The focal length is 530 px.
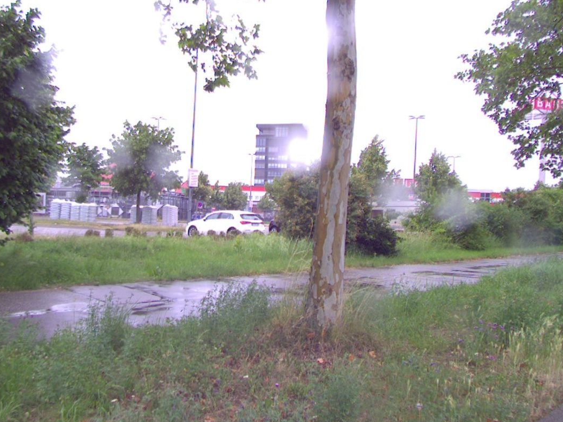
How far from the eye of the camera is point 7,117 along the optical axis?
8173 millimetres

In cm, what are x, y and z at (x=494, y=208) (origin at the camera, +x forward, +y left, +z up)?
(2492, -929, 11)

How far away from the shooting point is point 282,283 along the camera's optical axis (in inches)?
214

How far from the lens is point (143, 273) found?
11.5m

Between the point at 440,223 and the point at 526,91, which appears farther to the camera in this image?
the point at 440,223

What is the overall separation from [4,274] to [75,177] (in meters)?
51.0

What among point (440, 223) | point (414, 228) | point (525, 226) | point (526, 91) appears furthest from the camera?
point (525, 226)

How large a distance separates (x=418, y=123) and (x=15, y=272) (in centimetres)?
5574

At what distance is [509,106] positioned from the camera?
17889 mm

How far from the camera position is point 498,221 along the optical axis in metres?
27.7

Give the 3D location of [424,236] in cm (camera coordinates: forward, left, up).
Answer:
(2219, -562, -98)

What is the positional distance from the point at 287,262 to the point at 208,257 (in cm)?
864

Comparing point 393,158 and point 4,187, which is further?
point 393,158

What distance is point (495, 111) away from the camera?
15539 millimetres

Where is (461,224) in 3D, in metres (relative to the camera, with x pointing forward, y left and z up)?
(24.18, -7.69, -0.56)

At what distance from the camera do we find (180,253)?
47.9ft

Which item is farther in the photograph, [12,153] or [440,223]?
[440,223]

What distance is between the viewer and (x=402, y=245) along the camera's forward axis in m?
20.5

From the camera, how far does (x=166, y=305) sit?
7.91 metres

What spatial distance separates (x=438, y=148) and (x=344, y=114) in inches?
1429

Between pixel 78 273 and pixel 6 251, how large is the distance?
3.03 metres

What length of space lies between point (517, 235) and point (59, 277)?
25.2 m

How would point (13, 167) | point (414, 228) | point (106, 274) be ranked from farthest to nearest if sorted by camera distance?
1. point (414, 228)
2. point (106, 274)
3. point (13, 167)
